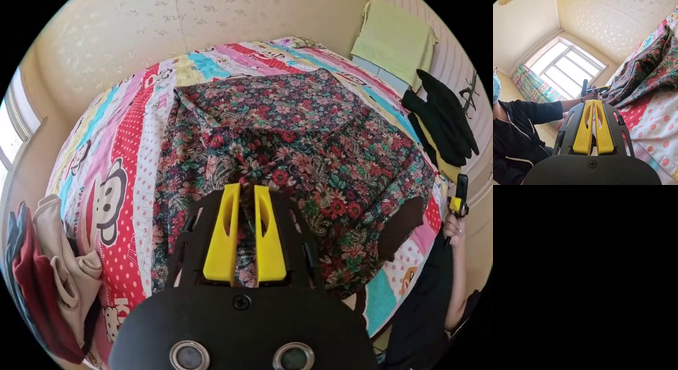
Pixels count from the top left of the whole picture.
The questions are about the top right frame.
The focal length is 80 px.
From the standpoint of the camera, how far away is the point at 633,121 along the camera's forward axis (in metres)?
0.137

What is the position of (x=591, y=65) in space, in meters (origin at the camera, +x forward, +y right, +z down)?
(2.532, 0.192, -0.889)

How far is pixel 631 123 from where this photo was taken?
14.0 cm

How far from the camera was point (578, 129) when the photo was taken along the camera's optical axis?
0.235ft

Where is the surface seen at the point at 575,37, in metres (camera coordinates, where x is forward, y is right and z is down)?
(2.483, -0.390, -1.977)

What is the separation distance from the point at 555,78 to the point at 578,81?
27.80 inches

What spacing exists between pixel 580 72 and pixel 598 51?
2.986ft

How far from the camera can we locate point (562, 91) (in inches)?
87.55

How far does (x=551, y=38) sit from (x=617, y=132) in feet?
10.456

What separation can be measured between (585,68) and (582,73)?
21.3 cm

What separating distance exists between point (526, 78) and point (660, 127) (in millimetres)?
2604

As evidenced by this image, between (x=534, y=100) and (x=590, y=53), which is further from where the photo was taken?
(x=590, y=53)

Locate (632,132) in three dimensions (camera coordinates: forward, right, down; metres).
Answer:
(0.115, 0.085, 0.071)

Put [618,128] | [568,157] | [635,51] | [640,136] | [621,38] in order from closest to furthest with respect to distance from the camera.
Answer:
[568,157]
[618,128]
[640,136]
[635,51]
[621,38]

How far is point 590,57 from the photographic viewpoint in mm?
2448

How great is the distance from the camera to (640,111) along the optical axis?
14.0 cm

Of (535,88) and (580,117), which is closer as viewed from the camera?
(580,117)

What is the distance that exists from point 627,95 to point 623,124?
0.186 metres

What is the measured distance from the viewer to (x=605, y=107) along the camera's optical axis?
9.7 centimetres

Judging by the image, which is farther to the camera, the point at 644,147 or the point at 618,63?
the point at 618,63

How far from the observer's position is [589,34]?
2.080 meters

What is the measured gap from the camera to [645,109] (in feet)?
0.423

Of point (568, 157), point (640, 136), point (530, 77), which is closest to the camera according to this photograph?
point (568, 157)
